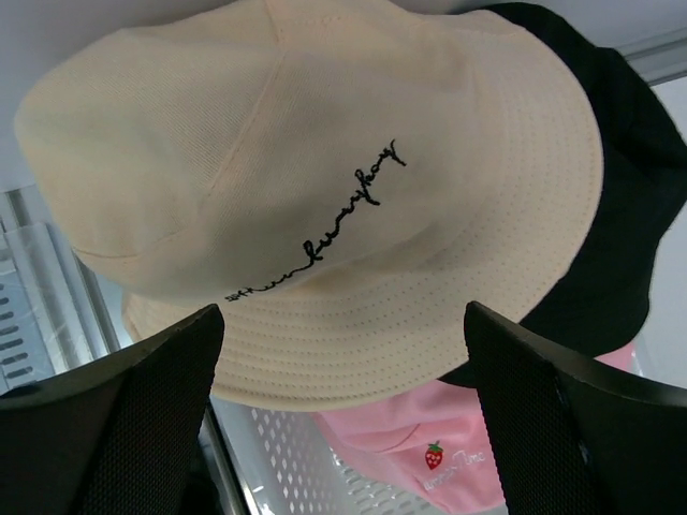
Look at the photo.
Along the gripper's pointing direction, how far is the fingertip plane from the cream hat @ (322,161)? Roughly is fine. -> Roughly 2 centimeters
